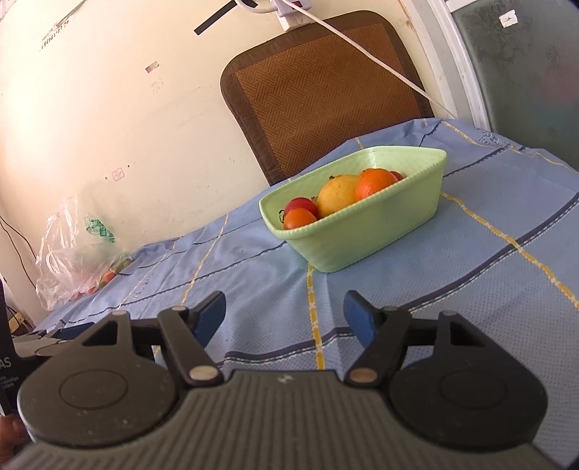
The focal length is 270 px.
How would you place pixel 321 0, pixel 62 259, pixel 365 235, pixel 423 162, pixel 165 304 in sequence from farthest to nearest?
pixel 62 259 > pixel 321 0 > pixel 165 304 > pixel 423 162 > pixel 365 235

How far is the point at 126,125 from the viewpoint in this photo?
505mm

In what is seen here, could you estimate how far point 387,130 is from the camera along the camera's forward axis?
0.48 meters

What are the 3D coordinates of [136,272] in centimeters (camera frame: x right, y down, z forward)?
(-31.7, 8.6, 52.4)

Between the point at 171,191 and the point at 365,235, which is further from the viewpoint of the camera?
the point at 171,191

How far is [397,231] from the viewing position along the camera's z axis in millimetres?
213

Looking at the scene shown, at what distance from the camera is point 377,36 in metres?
0.41

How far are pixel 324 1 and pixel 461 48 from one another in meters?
0.29

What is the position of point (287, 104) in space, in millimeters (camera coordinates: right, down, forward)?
(9, -243, 475)

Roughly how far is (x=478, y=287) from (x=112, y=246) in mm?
725

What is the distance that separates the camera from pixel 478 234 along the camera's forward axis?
170mm

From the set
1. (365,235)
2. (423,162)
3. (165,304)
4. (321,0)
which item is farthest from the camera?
(321,0)

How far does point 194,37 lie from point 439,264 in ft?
1.92

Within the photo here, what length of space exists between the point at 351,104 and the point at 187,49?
35.9 centimetres

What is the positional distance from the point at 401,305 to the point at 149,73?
0.61 m

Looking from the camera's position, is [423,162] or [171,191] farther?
[171,191]

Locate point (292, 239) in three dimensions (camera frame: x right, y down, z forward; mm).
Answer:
(7, 5, 198)

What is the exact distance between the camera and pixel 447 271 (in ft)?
0.52

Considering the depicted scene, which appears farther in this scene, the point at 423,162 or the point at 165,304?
the point at 165,304

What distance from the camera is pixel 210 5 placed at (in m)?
0.40

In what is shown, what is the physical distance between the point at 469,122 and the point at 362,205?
46.2 cm

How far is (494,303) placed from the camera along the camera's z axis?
4.56 inches

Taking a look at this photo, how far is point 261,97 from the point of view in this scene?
1.531ft
